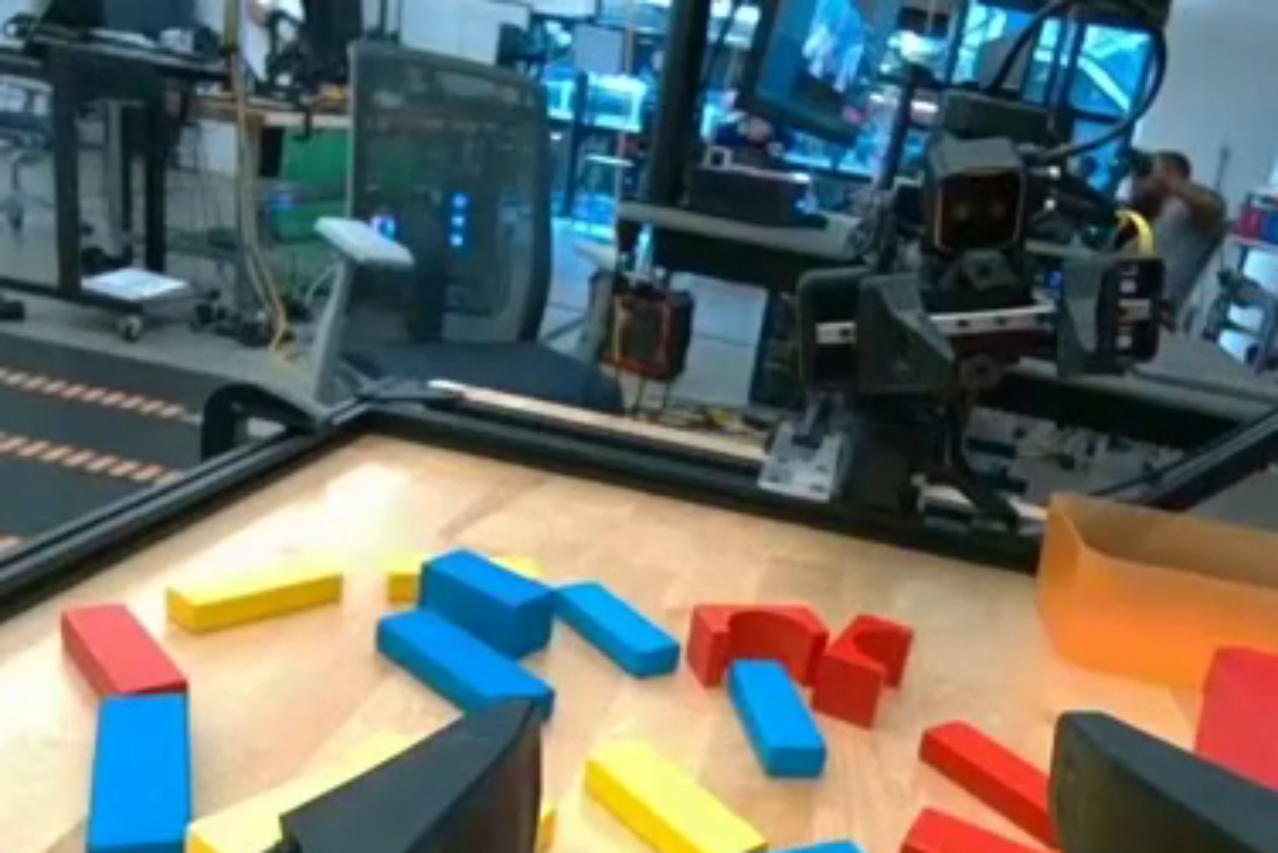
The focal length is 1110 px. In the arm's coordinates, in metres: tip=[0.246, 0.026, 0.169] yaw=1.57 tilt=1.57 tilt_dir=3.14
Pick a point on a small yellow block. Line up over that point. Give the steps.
Small yellow block: pixel (249, 813)
Where the gripper would land: below the image
Gap right in the image ≈ -0.131 m
Gap up in the image ≈ 0.188 m
Image right, in the arm's axes = (cos(yaw), sin(yaw)) = (cos(1.57), sin(1.57)) = (0.001, 1.000)
Image up, in the arm's axes = (-sin(yaw), cos(yaw)) = (-1.000, 0.001)
Move = gap right × image right + gap up × image up = -0.131 × (0.001, 1.000) + 0.188 × (-1.000, 0.001) = (-0.188, -0.131) m
Target = tip + move = (0.246, 0.026) + (-0.188, -0.131) = (0.058, -0.105) m
Length of the move = √((-0.188)² + (-0.131)²) = 0.229 m
Lined up already (within 0.02 m)? 0.229 ≥ 0.02, so no
